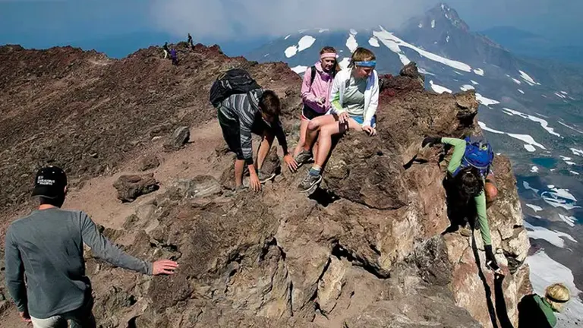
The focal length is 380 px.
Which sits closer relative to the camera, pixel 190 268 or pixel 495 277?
pixel 190 268

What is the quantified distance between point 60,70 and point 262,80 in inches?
913

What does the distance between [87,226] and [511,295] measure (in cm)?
1015

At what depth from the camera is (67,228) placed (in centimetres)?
443

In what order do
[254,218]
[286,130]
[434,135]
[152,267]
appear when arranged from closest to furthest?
[152,267], [254,218], [434,135], [286,130]

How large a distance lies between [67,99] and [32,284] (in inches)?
1211

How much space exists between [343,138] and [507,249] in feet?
22.0

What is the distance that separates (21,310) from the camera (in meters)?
4.79

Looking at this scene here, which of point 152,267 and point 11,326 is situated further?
point 11,326

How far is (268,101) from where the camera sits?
738 centimetres

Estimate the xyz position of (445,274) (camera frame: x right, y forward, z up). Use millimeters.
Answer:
(2919, 7250, -2097)

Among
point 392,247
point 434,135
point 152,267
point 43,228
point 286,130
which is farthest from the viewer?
point 286,130

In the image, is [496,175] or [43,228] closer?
[43,228]

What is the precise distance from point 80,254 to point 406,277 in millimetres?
5700

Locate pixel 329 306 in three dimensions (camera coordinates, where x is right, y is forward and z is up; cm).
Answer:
(71, 726, -271)

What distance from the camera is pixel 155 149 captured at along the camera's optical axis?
21.0 metres

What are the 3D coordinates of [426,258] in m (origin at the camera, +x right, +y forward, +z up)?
(2.65, 7.51, -1.86)

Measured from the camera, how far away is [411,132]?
9641 mm

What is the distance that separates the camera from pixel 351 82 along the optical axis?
324 inches

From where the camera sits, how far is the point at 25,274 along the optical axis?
15.1 ft

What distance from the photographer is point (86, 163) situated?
20.5 meters

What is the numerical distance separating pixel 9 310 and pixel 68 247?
7472mm

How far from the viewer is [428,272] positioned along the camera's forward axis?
7.38 meters
